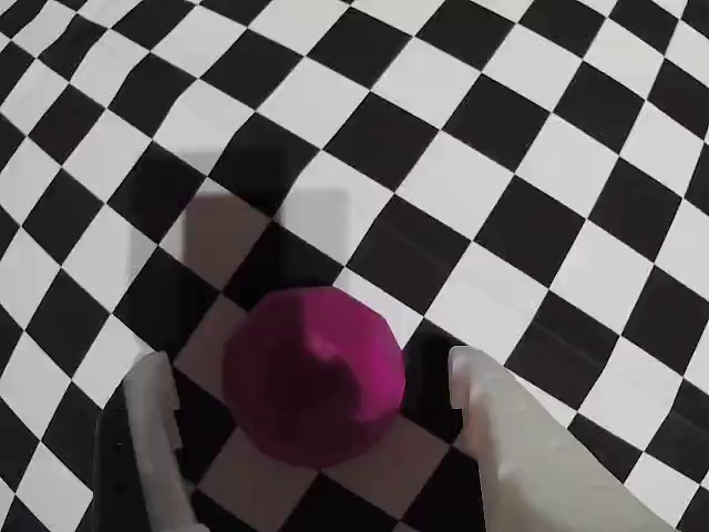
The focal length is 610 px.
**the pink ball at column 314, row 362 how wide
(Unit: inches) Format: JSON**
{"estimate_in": 1.2}

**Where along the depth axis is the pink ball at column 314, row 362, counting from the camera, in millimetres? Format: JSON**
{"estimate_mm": 98}

